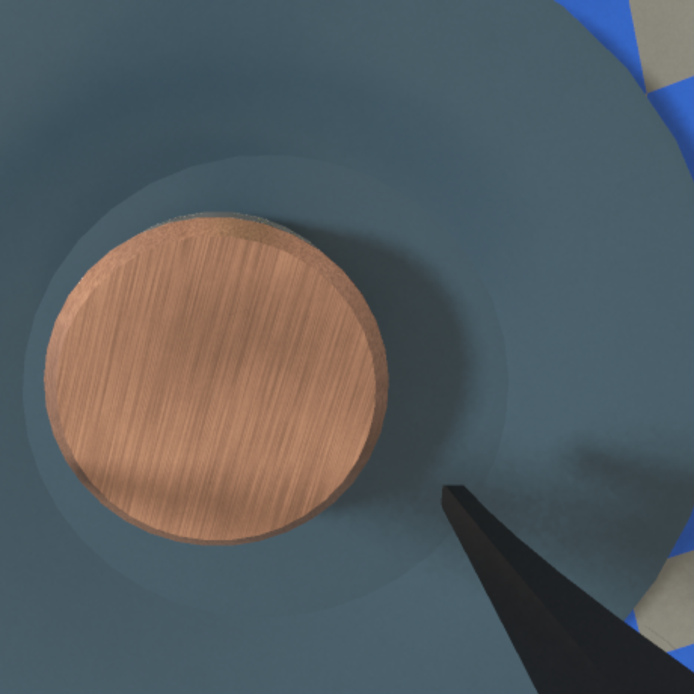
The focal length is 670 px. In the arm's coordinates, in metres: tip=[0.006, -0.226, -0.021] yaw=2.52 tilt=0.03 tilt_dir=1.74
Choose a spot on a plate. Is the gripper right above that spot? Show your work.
Plate: at (460, 257)
Spot straight below the gripper: (206, 457)
Error right in the picture ≈ 0.071 m
Error up in the picture ≈ 0.046 m
Picture right, in the arm's axes = (cos(yaw), sin(yaw)) = (cos(2.52), sin(2.52)) = (-0.813, 0.582)
Picture up, in the arm's axes = (-sin(yaw), cos(yaw)) = (-0.582, -0.813)
Move = error right × picture right + error up × picture up = 0.071 × (-0.813, 0.582) + 0.046 × (-0.582, -0.813) = (-0.084, 0.004) m
Target = tip + move = (0.006, -0.226) + (-0.084, 0.004) = (-0.078, -0.222) m
Length of the move = √((-0.084)² + 0.004²) = 0.084 m
Lined up (within 0.02 m)? 0.084 ≥ 0.02, so no
